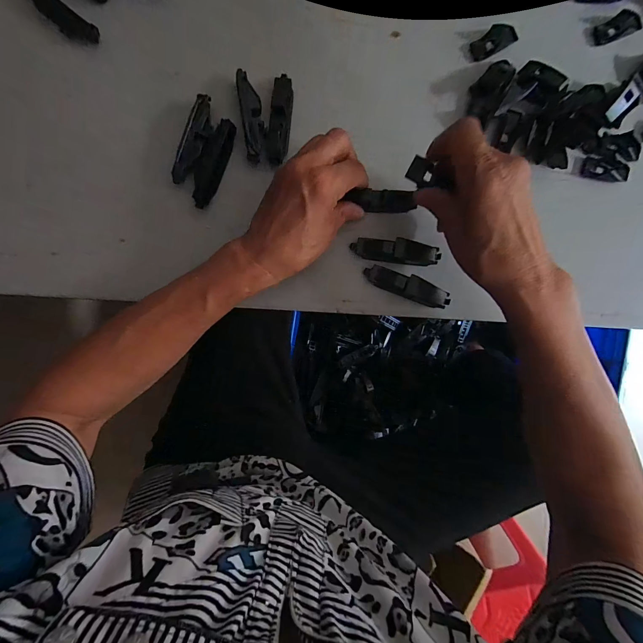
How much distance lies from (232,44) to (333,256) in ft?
0.729

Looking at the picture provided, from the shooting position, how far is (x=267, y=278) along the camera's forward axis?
0.851 feet

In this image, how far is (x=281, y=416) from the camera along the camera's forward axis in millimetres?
426

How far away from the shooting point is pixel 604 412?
224 millimetres

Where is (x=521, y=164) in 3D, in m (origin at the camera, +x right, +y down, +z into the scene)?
(0.129, -0.101, 0.207)

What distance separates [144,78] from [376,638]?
47.0 centimetres

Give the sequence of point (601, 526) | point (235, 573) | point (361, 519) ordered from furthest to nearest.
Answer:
1. point (361, 519)
2. point (601, 526)
3. point (235, 573)

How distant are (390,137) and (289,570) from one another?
36.7cm

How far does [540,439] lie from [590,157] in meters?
0.266

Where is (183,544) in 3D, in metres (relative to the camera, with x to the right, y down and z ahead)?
(-0.086, 0.140, 0.200)

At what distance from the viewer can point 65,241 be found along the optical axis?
11.97 inches

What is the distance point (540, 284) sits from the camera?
22.0 cm

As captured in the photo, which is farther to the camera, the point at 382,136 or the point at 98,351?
the point at 382,136

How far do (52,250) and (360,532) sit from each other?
0.388 metres

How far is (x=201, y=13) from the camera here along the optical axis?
0.299m

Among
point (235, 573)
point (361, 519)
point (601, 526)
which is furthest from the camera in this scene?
point (361, 519)

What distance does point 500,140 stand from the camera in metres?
0.302

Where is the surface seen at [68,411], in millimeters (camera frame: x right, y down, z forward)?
(-182, 65, 230)

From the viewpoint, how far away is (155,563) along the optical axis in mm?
184

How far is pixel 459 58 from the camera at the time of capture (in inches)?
11.88

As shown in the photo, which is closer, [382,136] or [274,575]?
[274,575]

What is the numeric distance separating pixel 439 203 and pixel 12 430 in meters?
0.342

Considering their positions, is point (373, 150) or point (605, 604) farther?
point (373, 150)
